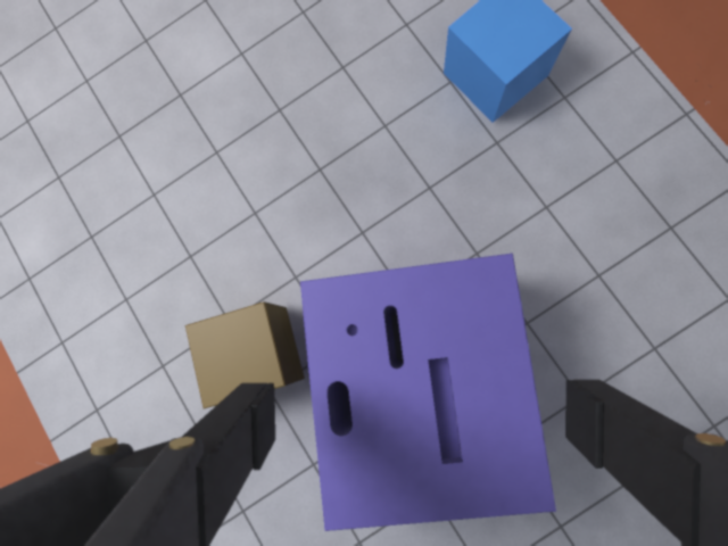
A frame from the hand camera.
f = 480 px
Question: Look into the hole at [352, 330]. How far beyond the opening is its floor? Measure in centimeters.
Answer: 0.4 cm

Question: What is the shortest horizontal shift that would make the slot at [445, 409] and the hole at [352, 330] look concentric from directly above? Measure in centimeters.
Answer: 4.4 cm

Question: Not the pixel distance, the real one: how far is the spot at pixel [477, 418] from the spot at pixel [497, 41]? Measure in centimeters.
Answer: 16.1 cm

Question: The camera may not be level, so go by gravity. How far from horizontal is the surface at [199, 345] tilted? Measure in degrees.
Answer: 0°

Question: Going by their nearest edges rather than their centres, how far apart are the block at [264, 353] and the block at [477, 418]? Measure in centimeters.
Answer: 1.6 cm

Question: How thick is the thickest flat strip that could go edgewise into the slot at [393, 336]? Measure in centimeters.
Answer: 0.5 cm

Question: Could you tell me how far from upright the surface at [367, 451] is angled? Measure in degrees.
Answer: 90°

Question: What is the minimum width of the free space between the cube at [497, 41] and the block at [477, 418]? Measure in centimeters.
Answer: 7.9 cm

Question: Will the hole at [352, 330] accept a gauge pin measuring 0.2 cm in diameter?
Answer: yes

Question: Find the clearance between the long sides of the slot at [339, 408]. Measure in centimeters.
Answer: 0.8 cm

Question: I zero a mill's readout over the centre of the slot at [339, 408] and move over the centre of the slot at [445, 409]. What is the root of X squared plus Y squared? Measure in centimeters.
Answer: 3.8 cm

